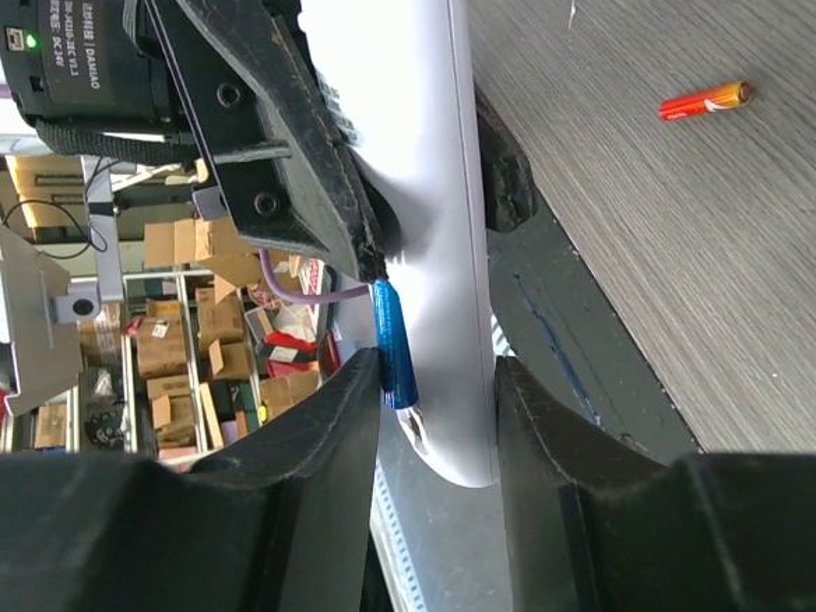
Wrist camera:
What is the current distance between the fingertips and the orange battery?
18.5 centimeters.
